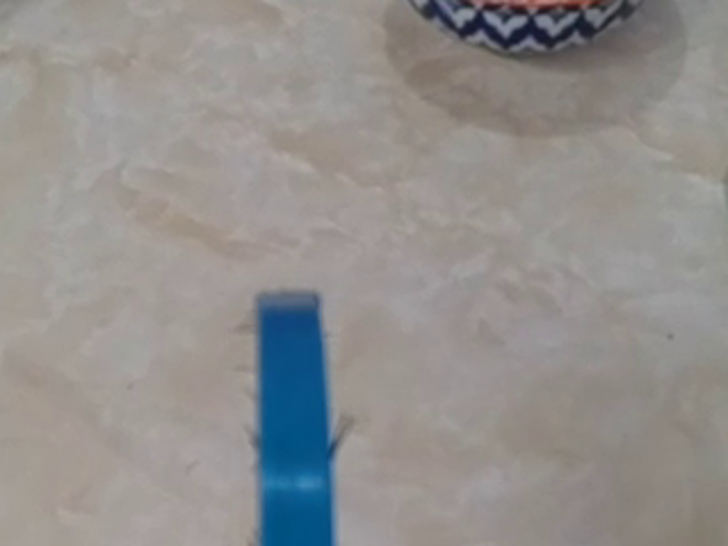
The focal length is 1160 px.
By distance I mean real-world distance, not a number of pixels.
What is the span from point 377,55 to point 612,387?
16.8 centimetres

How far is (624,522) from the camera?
1.110ft

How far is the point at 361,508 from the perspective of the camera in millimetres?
344

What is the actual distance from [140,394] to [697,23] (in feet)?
0.871

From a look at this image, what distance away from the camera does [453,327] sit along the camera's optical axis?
0.380 m

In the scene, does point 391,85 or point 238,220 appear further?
point 391,85

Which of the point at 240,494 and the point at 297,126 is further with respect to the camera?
the point at 297,126

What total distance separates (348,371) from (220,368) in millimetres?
42

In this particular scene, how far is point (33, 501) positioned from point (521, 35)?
228mm

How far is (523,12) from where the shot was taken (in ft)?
1.279

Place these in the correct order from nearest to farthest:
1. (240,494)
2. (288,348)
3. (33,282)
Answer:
1. (288,348)
2. (240,494)
3. (33,282)

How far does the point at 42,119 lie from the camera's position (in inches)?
17.48

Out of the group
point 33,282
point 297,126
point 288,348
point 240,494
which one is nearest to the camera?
point 288,348

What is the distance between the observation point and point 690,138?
1.394 ft

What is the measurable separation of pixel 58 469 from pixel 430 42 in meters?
0.222

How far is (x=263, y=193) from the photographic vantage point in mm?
417

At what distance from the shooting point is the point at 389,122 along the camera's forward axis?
17.12 inches

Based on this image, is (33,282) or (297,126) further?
(297,126)

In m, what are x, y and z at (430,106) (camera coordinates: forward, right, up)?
(0.439, 0.025, 0.063)

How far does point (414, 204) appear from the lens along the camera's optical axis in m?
0.411

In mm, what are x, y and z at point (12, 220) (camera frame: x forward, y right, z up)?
(415, -128, 20)

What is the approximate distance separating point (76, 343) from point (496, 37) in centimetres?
18.1

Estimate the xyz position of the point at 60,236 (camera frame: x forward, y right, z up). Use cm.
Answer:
(41.0, -10.9, 1.4)
